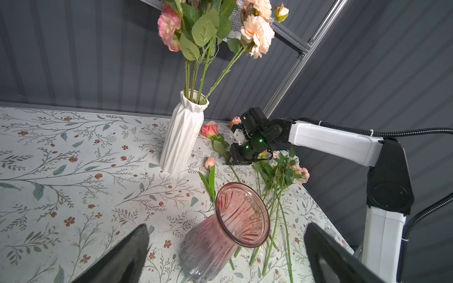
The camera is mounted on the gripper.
Prompt: Were the white vase dragged directly away from the gripper, would it drift left or right in this view?
Response: left

Prompt: If the image's left-right axis were reversed, which side of the white vase would the cream rose at [257, 31] be on: right or left?
Response: left

